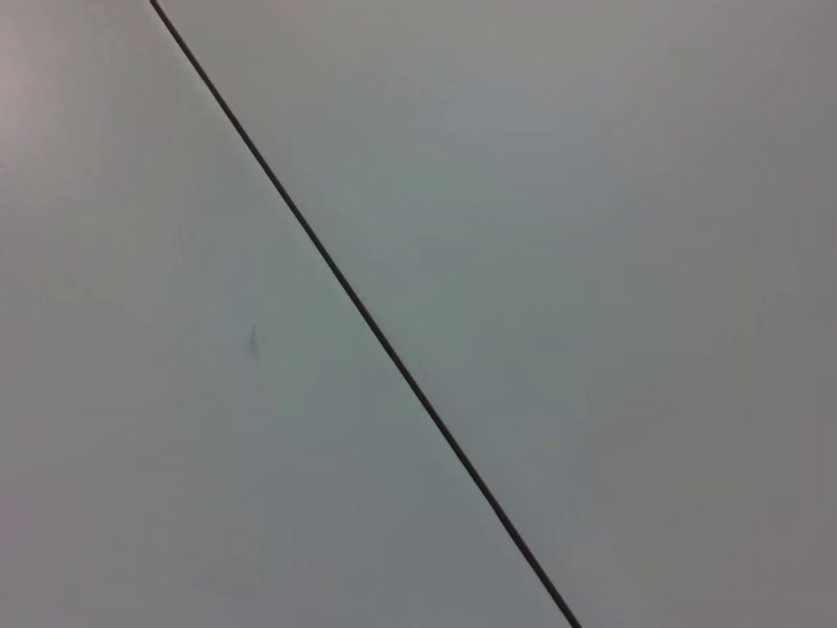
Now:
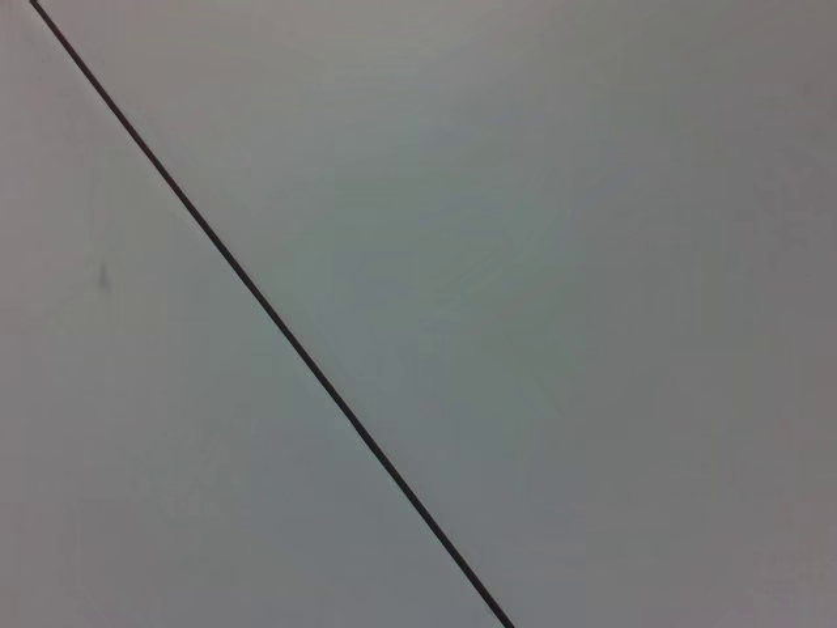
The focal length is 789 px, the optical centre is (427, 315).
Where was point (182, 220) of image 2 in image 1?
[330, 288]
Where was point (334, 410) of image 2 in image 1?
[475, 496]
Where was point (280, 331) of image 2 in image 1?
[423, 407]
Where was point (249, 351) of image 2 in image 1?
[390, 426]
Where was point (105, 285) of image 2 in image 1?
[253, 350]
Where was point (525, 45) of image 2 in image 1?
[692, 117]
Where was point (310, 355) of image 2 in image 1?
[453, 435]
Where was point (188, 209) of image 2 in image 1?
[337, 278]
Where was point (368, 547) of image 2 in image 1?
out of view
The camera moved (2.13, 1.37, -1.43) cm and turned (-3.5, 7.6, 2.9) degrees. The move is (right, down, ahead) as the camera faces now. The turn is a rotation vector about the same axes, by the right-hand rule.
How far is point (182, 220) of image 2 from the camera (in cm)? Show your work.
Same point in image 1: (330, 288)
Lens distortion: small
With the camera's turn undone = (330, 288) rotated by (3.5, -7.6, -2.9) degrees = (218, 246)
Shift in x = 218 - 182 = 36 px
Pixels from centre = 218 - 427 = -209 px
Depth = (focal length * move right - pixels from centre * move ahead) / shift = (789 * 2.13 - (-209) * (-1.43)) / 36 = (1680.57 - 298.87) / 36 = 1381.7 / 36 = 38.4 cm
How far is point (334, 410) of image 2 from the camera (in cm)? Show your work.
Same point in image 1: (475, 496)
Lens distortion: small
With the camera's turn undone = (475, 496) rotated by (3.5, -7.6, -2.9) degrees = (378, 446)
Shift in x = 378 - 334 = 44 px
Pixels from centre = 378 - 427 = -49 px
Depth = (focal length * move right - pixels from centre * move ahead) / shift = (789 * 2.13 - (-49) * (-1.43)) / 44 = (1680.57 - 70.07) / 44 = 1610.5 / 44 = 36.6 cm
